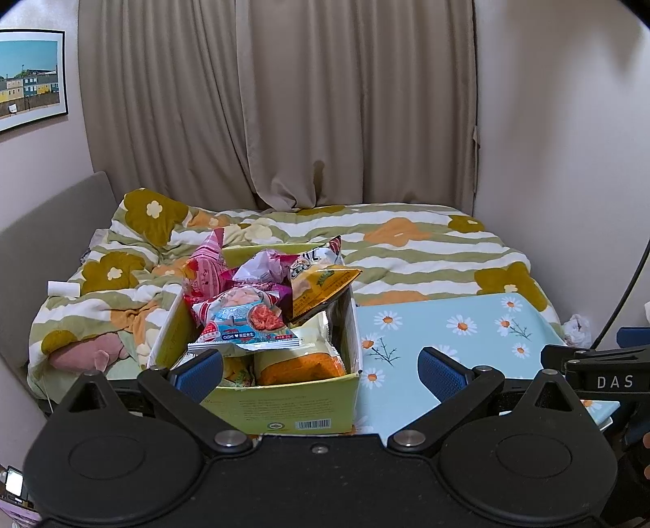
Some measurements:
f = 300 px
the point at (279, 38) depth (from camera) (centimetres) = 107.6
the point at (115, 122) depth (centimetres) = 119.5
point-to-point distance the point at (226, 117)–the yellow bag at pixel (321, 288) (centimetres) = 127.5
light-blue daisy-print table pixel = (467, 337)
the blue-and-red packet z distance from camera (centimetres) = 31.1
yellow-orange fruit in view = no
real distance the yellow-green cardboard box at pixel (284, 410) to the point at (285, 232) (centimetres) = 104.3
